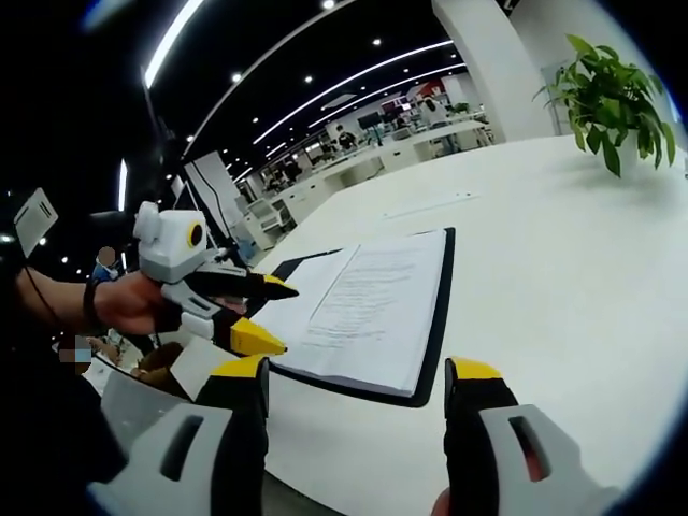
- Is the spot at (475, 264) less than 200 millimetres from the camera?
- no
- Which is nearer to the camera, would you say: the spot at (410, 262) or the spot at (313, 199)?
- the spot at (410, 262)
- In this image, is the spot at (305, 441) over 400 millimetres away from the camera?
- no
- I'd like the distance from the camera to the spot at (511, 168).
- 508 millimetres
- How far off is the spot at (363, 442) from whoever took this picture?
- 160 millimetres
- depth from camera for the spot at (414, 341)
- 225 millimetres
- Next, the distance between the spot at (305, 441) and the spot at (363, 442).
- 65 millimetres
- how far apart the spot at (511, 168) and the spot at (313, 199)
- 2531 millimetres
